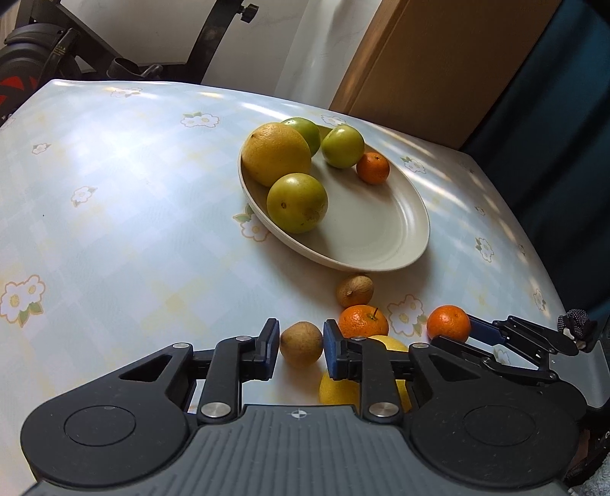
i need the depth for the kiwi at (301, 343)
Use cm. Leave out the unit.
14.7
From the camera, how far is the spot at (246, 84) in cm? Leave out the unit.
89.6
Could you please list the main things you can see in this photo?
Fruit, a plate, a tablecloth and robot grippers
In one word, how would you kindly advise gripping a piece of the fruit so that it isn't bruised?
Gently
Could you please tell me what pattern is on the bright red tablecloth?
Flowers, but the tablecloth is pale, not red
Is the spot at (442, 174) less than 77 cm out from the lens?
yes
